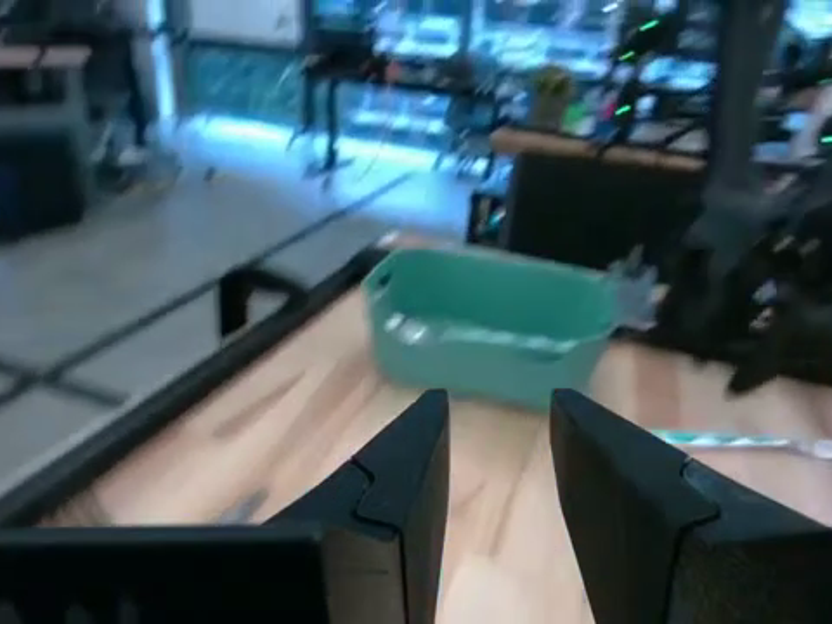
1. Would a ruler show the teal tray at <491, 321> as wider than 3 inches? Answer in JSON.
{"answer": true}
